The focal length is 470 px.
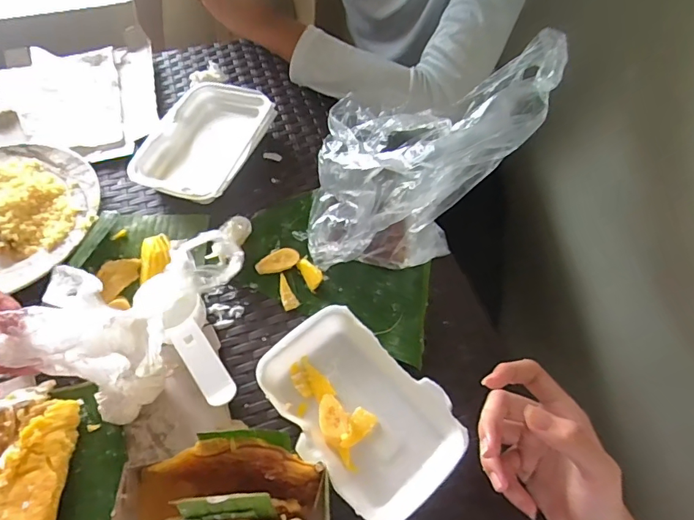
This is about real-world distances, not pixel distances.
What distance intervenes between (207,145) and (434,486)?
0.450m

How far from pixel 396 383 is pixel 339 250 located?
0.143m

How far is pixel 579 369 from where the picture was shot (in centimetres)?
93.3

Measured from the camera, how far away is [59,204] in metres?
0.534

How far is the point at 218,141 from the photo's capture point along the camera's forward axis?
22.79 inches

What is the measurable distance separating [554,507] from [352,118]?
0.391 m

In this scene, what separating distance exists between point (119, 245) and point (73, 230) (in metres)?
0.048

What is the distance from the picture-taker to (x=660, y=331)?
2.387 ft

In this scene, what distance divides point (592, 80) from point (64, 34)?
1042mm

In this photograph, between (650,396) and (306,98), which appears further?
(650,396)

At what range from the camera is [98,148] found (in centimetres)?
59.8

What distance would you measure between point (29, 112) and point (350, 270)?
19.57 inches

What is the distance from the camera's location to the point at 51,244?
502 millimetres

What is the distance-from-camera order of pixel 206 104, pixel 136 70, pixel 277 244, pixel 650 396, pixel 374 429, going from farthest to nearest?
1. pixel 650 396
2. pixel 136 70
3. pixel 206 104
4. pixel 277 244
5. pixel 374 429

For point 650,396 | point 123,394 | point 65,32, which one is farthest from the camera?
point 65,32

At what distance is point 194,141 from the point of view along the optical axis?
0.585 meters

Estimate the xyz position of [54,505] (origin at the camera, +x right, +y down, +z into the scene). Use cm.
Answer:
(-23.1, 19.4, 37.0)

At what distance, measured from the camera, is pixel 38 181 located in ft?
1.784

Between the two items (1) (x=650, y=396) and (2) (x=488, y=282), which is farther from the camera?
(2) (x=488, y=282)

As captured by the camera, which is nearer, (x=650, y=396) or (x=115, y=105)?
(x=115, y=105)

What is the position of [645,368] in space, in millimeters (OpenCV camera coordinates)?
(497, 181, 778)

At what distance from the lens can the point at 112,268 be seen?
49.2 cm

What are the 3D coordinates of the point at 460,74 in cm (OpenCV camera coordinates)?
(14.2, -23.3, 58.6)
